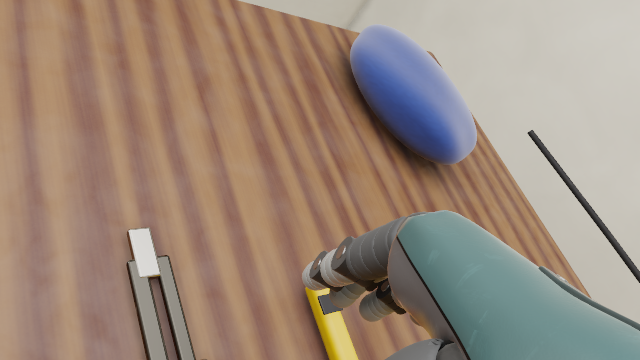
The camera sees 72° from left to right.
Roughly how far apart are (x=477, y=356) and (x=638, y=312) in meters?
1.651

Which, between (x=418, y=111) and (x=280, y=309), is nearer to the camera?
(x=280, y=309)

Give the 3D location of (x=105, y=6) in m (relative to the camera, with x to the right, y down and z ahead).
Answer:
(-0.269, -0.217, 0.553)

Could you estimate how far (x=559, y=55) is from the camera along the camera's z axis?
1.524m

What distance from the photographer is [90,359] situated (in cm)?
33.6

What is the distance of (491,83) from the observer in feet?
5.623

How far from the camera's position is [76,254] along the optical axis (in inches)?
14.65

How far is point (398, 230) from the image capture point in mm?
141

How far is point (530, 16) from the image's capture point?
1594mm

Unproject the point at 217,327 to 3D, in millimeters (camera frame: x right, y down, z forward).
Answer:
(-94, 135, 404)

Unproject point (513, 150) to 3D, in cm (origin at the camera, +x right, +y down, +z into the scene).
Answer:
(72.6, -11.1, 165.6)

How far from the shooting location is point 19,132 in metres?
0.403

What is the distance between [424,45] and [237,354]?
1.798 metres

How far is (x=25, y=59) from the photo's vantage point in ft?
1.472

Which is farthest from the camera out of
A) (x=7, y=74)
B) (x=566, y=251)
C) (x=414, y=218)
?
(x=566, y=251)

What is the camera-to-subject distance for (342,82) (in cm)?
76.7

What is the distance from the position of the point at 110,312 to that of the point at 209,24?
0.444 meters

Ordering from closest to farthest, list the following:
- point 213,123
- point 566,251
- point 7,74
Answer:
point 7,74 → point 213,123 → point 566,251

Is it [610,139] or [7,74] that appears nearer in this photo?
[7,74]

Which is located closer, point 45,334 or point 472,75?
point 45,334

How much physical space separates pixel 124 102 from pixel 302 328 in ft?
1.021

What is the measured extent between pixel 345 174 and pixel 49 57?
0.381 m

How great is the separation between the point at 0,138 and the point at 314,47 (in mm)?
516
